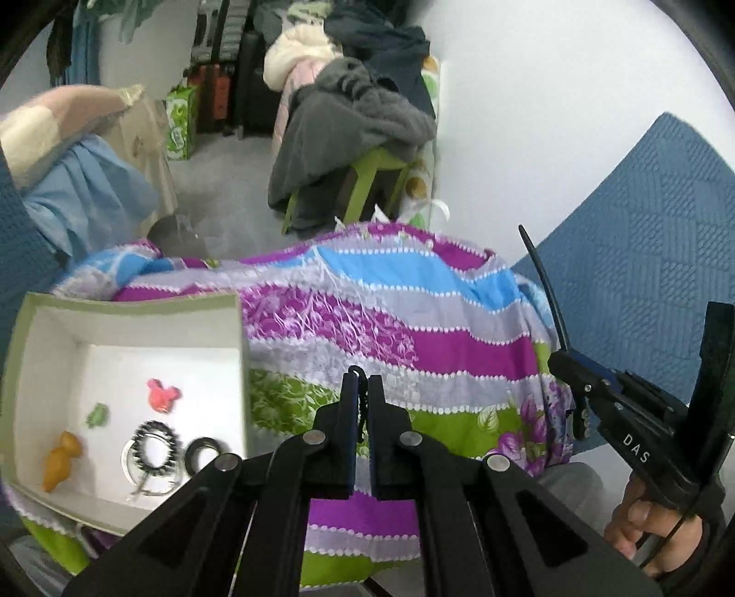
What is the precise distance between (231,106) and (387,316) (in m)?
1.486

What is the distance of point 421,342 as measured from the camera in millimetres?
355

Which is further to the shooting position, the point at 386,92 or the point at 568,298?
the point at 386,92

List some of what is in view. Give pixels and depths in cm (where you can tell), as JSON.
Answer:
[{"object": "green stool", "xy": [368, 183], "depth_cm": 65.7}, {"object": "black ring", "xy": [201, 452]}, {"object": "dark beaded bracelet", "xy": [154, 452]}, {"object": "pink clip", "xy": [163, 395], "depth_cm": 21.8}, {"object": "white open box", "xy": [137, 322], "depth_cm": 18.3}]

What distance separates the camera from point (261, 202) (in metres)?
1.007

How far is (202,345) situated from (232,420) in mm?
80

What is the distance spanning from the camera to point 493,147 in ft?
1.809

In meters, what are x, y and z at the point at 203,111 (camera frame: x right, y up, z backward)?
(-0.833, 1.038, -1.049)

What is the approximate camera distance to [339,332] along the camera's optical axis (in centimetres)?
32.1

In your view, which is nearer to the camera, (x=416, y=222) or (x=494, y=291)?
(x=494, y=291)

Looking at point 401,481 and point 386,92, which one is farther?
point 386,92

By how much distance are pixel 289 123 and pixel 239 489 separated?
34.60 inches

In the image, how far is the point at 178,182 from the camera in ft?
3.104

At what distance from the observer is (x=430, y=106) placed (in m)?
0.700

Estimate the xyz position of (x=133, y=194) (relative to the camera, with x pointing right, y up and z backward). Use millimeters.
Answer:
(-444, 222, -386)

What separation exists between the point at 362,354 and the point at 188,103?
128.4cm

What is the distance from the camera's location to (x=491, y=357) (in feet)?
1.265

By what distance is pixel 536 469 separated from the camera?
290 mm
